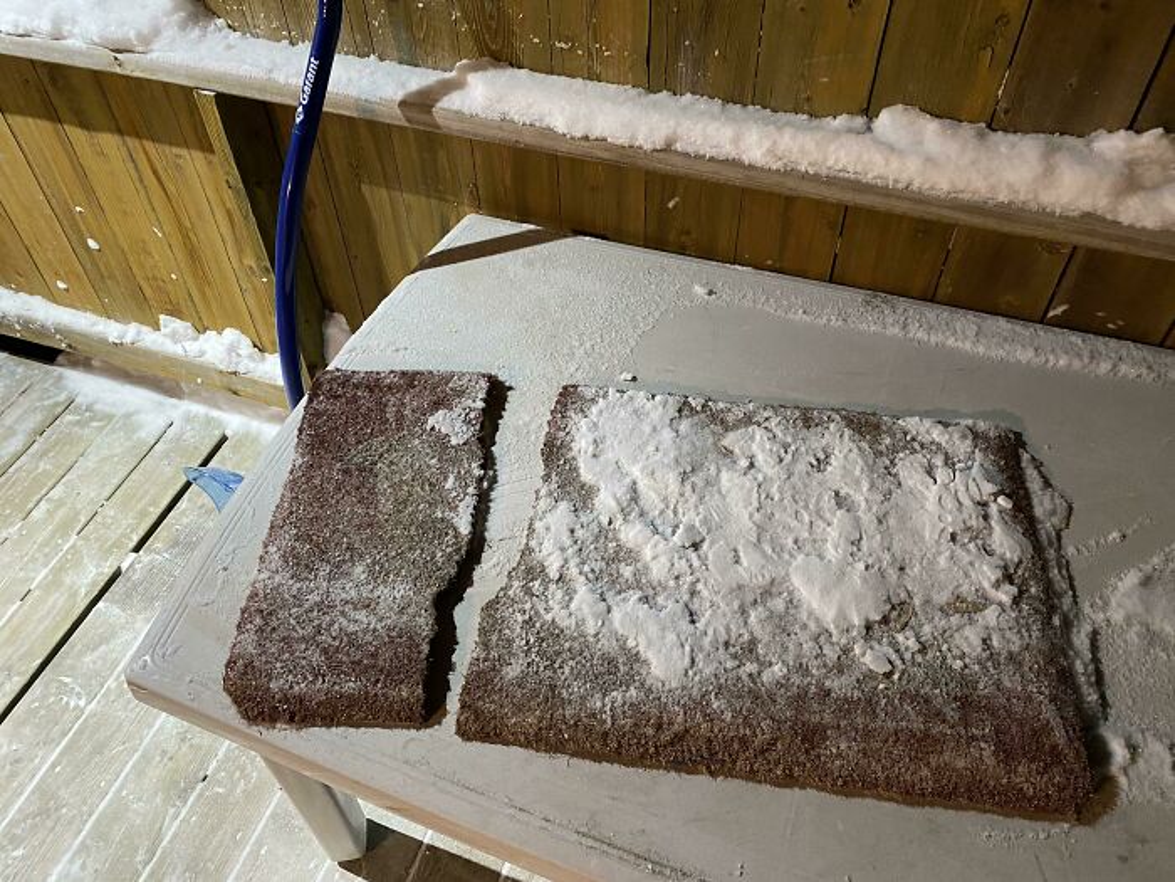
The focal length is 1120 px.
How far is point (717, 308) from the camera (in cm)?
128.5
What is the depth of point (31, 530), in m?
1.78
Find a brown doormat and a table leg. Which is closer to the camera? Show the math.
Brown doormat: at (784, 603), depth: about 100.3 cm
Table leg: at (326, 813), depth: about 123.9 cm
Depths: 100.3 < 123.9
Closer: brown doormat
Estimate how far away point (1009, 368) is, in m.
1.21
